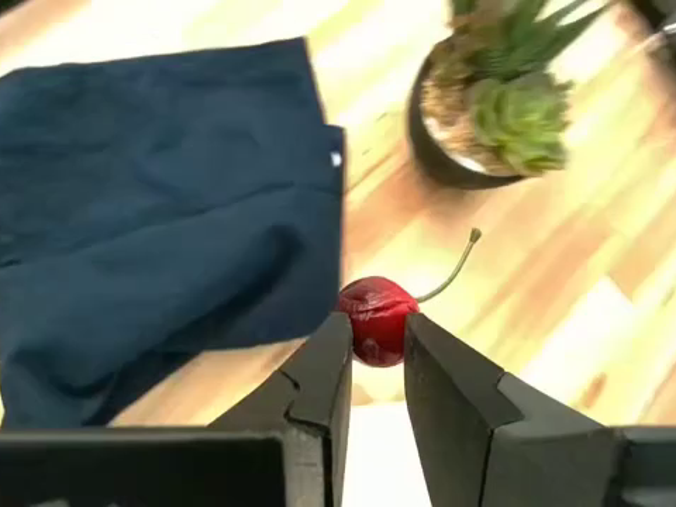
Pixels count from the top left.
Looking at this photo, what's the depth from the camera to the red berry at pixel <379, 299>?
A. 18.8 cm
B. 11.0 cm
B.
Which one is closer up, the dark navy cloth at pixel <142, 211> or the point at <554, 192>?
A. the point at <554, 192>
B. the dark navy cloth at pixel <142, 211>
B.
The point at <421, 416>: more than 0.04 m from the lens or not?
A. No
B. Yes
B.
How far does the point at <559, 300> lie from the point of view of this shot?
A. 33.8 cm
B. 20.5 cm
A.
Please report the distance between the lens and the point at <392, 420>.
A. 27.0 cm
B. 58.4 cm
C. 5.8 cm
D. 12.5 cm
A.
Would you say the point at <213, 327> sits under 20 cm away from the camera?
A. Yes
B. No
B.
